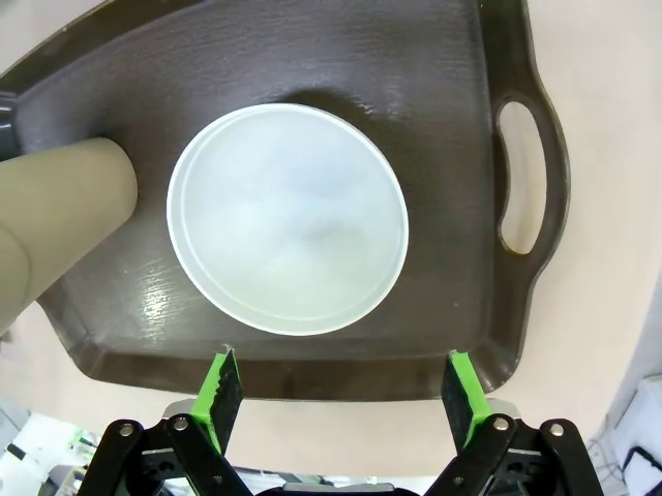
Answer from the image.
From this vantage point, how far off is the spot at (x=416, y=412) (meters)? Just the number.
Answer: 0.293
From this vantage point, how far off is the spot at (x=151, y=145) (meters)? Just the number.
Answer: 0.213
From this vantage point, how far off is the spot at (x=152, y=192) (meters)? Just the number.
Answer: 0.228
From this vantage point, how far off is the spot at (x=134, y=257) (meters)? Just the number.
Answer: 0.255
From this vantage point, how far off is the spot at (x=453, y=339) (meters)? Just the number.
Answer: 0.249
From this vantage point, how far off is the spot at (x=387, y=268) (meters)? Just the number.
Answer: 0.179
